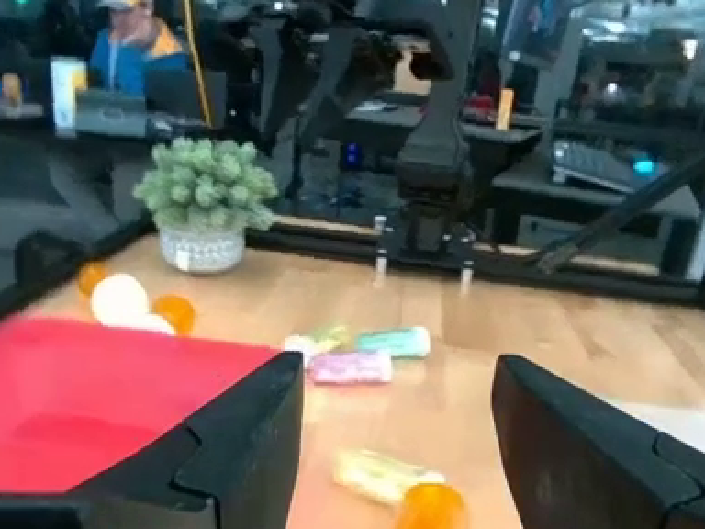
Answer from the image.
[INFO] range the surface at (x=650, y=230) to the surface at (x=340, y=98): 86.4 centimeters.
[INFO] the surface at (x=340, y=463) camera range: 38.0 centimeters.
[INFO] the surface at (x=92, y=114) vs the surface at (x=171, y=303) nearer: The surface at (x=171, y=303).
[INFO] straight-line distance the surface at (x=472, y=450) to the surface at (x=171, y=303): 27.0 centimeters.
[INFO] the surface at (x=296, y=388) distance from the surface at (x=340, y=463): 30.7 centimeters.
